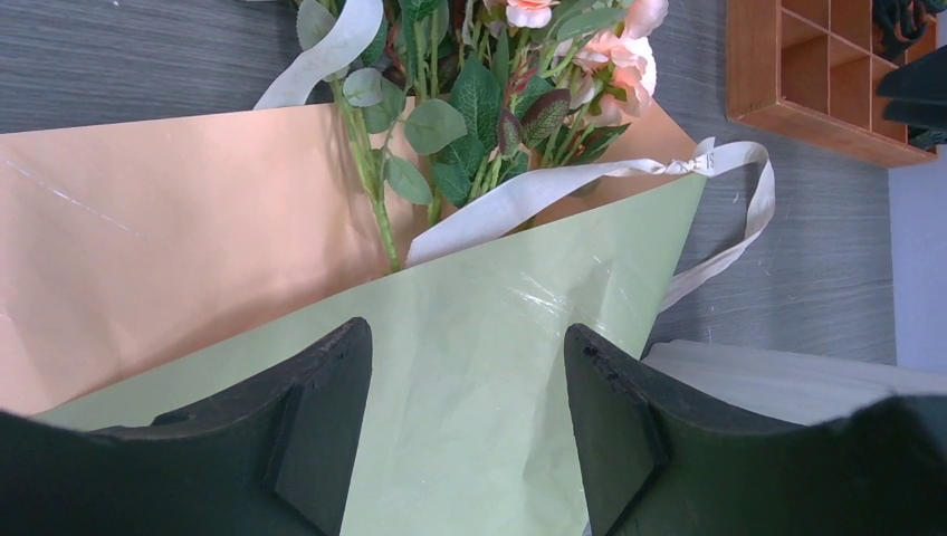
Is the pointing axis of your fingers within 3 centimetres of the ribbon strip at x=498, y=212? No
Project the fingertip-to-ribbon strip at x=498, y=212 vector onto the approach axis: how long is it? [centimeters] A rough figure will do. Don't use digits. Twelve centimetres
